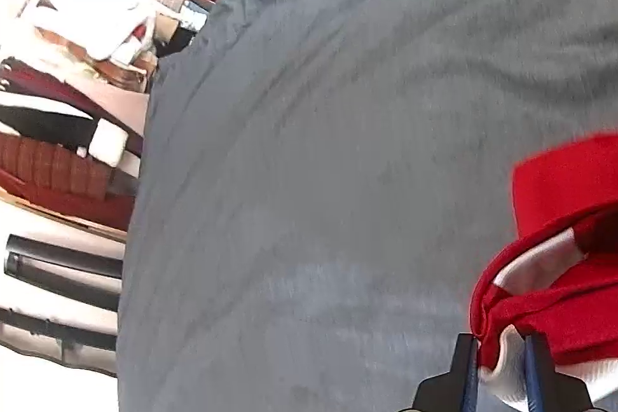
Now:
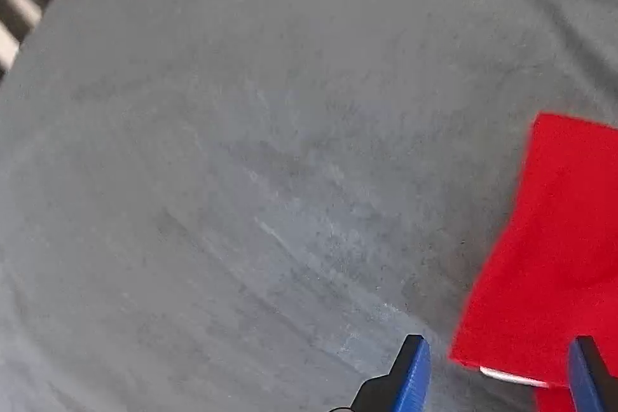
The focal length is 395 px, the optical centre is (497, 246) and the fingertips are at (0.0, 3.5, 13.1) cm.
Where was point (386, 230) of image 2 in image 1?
[448, 326]
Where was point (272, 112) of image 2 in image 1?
[335, 280]
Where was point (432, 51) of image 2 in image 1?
[417, 166]
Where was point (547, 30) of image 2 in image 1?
[491, 88]
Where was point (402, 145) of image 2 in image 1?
[432, 254]
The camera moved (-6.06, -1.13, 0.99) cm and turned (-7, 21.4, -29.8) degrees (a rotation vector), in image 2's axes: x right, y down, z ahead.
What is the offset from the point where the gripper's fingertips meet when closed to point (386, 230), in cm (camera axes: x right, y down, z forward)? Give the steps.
Same point in image 1: (448, 326)
Lens distortion: small
With the camera's turn undone = (448, 326) rotated by (7, -21.4, 29.8) degrees = (265, 206)
Disparity in x = 265 − 386 = -121 px
Pixels from centre = 265 − 497 = -232 px
Depth = (focal length × move right − pixels from centre × move ahead) / disparity = (395 × (-6.06) − (-232) × 0.99) / (-121) = (-2393.7 − (-229.68)) / (-121) = -2164.02 / (-121) = 17.9 cm
Right of the camera ≈ -5.2 cm
Down from the camera ≈ -0.8 cm
From the fingertips = (right, down, depth) − fingertips = (-5.2, -0.8, 17.9) − (0.0, 3.5, 13.1) = (-5.2, -4.3, 4.8) cm
Between the fingers? no
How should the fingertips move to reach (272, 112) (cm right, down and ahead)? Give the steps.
Same point in image 1: (335, 280)
Lens distortion: too large to triangulate
Depth ≈ 20.0 cm
Right of the camera ≈ -13.6 cm
Down from the camera ≈ -8.1 cm
From the fingertips = (right, down, depth) − fingertips = (-13.6, -8.1, 20.0) − (0.0, 3.5, 13.1) = (-13.6, -11.6, 6.9) cm
Between the fingers? no
